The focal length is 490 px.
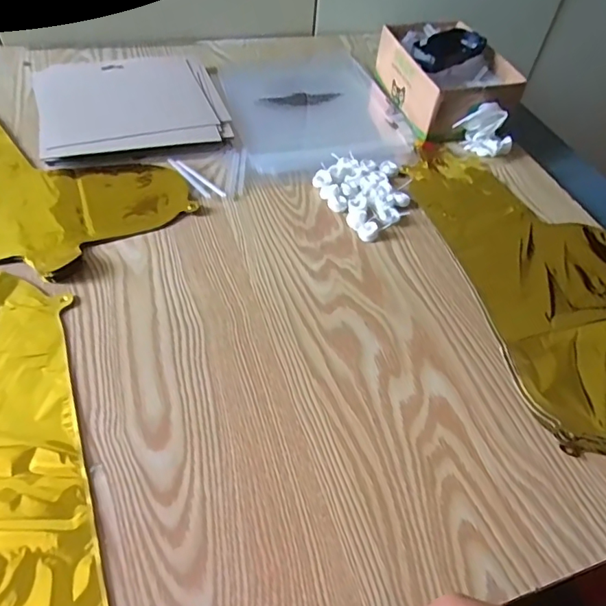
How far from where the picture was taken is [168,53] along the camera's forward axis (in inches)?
28.56

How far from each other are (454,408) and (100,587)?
27.4 centimetres

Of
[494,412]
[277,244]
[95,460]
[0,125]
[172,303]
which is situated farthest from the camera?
[0,125]

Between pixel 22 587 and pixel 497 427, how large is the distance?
339 millimetres

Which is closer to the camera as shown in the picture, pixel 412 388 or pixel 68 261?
pixel 412 388

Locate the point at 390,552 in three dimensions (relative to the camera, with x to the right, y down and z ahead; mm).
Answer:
(57, 162, 317)

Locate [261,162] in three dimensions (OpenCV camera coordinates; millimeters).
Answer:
(-48, -164, 584)

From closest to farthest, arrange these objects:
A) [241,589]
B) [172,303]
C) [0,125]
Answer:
[241,589]
[172,303]
[0,125]

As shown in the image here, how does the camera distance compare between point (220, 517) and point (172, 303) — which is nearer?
point (220, 517)

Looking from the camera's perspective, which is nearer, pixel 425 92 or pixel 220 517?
pixel 220 517

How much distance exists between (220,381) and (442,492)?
7.27 inches

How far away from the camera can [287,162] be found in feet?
1.943

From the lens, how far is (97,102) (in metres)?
0.611

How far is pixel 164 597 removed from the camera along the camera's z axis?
29.2 cm

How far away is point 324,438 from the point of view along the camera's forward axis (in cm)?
36.6

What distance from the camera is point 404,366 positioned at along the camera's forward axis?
1.356 ft

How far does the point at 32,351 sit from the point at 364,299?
28.3 centimetres

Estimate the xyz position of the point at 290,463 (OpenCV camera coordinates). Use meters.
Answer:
(-0.009, 0.115, 0.351)

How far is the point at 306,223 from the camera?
1.721 feet

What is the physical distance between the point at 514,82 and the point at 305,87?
0.904 feet

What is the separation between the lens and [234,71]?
719 millimetres

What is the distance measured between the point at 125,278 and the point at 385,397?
0.843ft

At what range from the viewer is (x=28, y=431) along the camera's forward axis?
35.1cm
